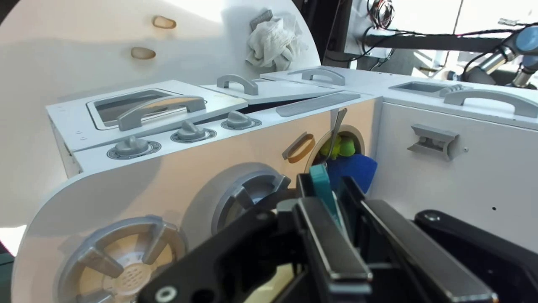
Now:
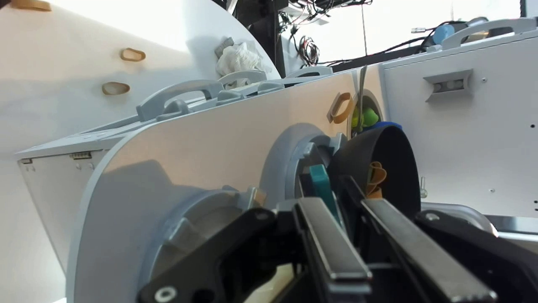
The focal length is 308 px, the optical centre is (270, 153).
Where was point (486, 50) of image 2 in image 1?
[477, 122]
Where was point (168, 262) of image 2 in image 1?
[81, 268]
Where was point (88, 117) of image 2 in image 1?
[115, 76]
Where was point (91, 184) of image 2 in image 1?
[35, 213]
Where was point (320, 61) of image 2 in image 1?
[390, 27]
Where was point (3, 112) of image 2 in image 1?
[45, 65]
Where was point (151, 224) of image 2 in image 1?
[77, 240]
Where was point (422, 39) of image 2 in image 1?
[509, 33]
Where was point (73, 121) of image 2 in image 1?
[101, 78]
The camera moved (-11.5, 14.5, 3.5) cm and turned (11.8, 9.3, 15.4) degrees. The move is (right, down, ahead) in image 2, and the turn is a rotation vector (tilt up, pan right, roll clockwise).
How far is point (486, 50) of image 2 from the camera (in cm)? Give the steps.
In image 1: (477, 122)
Lens distortion: small
With the camera's turn undone = (477, 122) rotated by (-11.8, -9.3, -15.4) degrees = (403, 143)
Disparity in y = 143 - 50 = 93 px
Pixels from centre = 143 - 153 = -10 px
Depth = (focal length × move down - pixels from centre × move ahead) / disparity = (308 × 14.5 - (-10) × 3.5) / 93 = (4466 - (-35)) / 93 = 4501 / 93 = 48.4 cm
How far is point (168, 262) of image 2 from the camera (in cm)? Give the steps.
In image 1: (81, 268)
Lens distortion: small
With the camera's turn undone = (81, 268) rotated by (-11.8, -9.3, -15.4) degrees = (30, 438)
Disparity in y = 438 - 262 = 176 px
Pixels from centre = 438 - 153 = 285 px
Depth = (focal length × move down - pixels from centre × move ahead) / disparity = (308 × 14.5 - 285 × 3.5) / 176 = (4466 - 997.5) / 176 = 3468.5 / 176 = 19.7 cm
